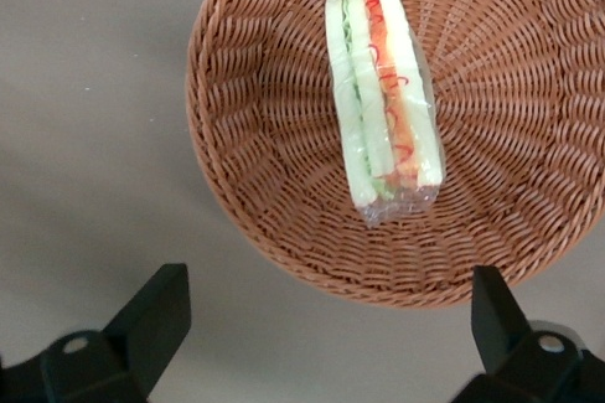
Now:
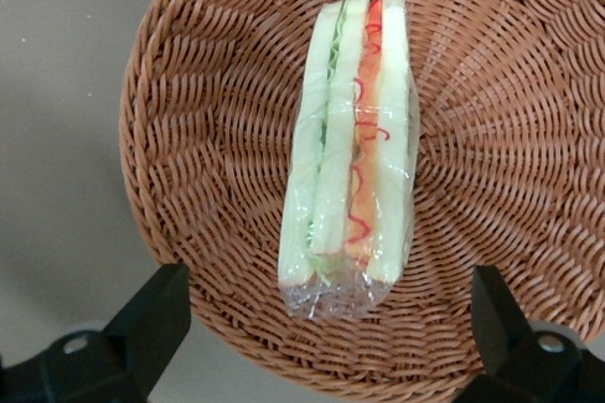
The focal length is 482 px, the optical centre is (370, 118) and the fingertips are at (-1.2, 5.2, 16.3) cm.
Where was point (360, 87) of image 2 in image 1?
[375, 50]
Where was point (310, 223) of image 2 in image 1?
[367, 158]
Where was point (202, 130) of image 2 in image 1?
[253, 123]
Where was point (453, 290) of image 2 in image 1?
[488, 203]
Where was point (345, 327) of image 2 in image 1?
[408, 254]
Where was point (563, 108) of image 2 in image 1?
[540, 29]
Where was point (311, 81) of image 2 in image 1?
[336, 56]
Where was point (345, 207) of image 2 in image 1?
[389, 140]
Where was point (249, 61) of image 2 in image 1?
[277, 57]
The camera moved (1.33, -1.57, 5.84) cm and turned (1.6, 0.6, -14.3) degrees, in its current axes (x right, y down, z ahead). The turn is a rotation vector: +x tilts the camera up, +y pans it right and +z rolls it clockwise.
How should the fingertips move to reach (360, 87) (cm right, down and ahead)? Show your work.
Same point in image 1: (375, 50)
Lens distortion: small
Corrected for the turn = (375, 50) rotated by (-1.6, -0.6, 14.3) degrees = (385, 66)
Disparity in x = 385 − 360 = 25 px
Pixels from centre = 385 − 370 = 15 px
Depth = (focal length × move right − pixels from centre × move ahead) / disparity = (482 × 1.33 − 15 × 5.84) / 25 = (641.06 − 87.6) / 25 = 553.46 / 25 = 22.1 cm
Right of the camera = (x − centre x) × depth / focal length = (360 − 370) × 22.1 / 482 = -0.5 cm
Down from the camera = (y − centre y) × depth / focal length = (87 − 118) × 22.1 / 482 = -1.4 cm
Offset = (right, down, depth) − fingertips = (-0.5, -1.4, 22.1) − (-1.2, 5.2, 16.3) = (0.7, -6.6, 5.8) cm
Between the fingers? no
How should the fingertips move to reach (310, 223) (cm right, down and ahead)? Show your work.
Same point in image 1: (367, 158)
Lens distortion: small
Corrected for the turn = (367, 158) rotated by (-1.6, -0.6, 14.3) degrees = (350, 169)
Disparity in y = 169 − 223 = -54 px
Pixels from centre = 169 − 118 = 51 px
Depth = (focal length × move down − pixels from centre × move ahead) / disparity = (482 × (-1.57) − 51 × 5.84) / (-54) = (-756.74 − 297.84) / (-54) = -1054.58 / (-54) = 19.5 cm
Right of the camera = (x − centre x) × depth / focal length = (310 − 370) × 19.5 / 482 = -2.4 cm
Down from the camera = (y − centre y) × depth / focal length = (223 − 118) × 19.5 / 482 = 4.2 cm
Offset = (right, down, depth) − fingertips = (-2.4, 4.2, 19.5) − (-1.2, 5.2, 16.3) = (-1.2, -1.0, 3.2) cm
Between the fingers? no
